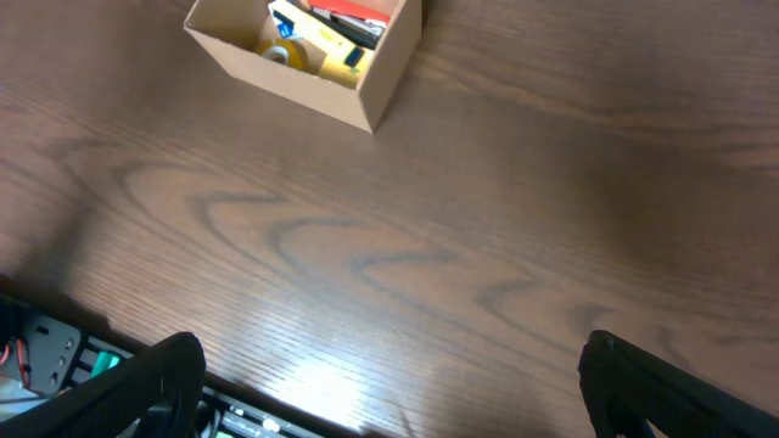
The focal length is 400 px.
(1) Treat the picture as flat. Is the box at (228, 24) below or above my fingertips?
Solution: Above
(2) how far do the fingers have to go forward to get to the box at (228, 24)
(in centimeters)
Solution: 39.0cm
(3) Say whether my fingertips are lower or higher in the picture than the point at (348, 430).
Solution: Higher
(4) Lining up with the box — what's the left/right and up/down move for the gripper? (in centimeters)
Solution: Left: 17.0cm, up: 8.4cm
